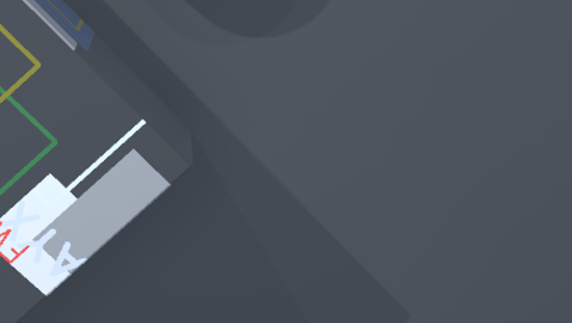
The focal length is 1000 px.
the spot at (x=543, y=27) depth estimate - 16.6 inches
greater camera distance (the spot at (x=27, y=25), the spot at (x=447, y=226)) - the spot at (x=447, y=226)
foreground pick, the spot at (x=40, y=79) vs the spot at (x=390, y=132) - the spot at (x=40, y=79)
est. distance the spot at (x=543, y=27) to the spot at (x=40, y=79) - 8.2 inches
